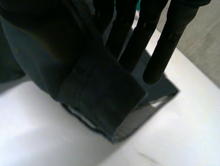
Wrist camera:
<question>Which object lies further away from the lens, the surface at (163,140) or the surface at (91,137)?
[1] the surface at (91,137)
[2] the surface at (163,140)</question>
<answer>2</answer>
<question>how far away is the surface at (113,49) from the surface at (14,149)
[1] 6.8 inches
[2] 4.8 inches
[3] 3.4 inches</question>
<answer>1</answer>
<question>Compute the depth of the surface at (88,135) in camera coordinates.
[1] 8.8 inches
[2] 19.2 inches
[3] 42.0 inches
[4] 91.8 inches</question>
<answer>1</answer>
<question>what is distance of the surface at (113,49) to the camera
[1] 8.1 inches
[2] 5.5 inches</question>
<answer>2</answer>
<question>Farther one, the surface at (101,135) or the surface at (14,149)?
[1] the surface at (101,135)
[2] the surface at (14,149)</question>
<answer>1</answer>
<question>depth from camera for the surface at (26,92)
[1] 4.7 inches
[2] 9.2 inches</question>
<answer>2</answer>
<question>Say how far the surface at (163,140) is from the surface at (91,137).
[1] 8.6 inches
[2] 13.3 inches
[3] 20.6 inches
[4] 5.6 inches</question>
<answer>4</answer>
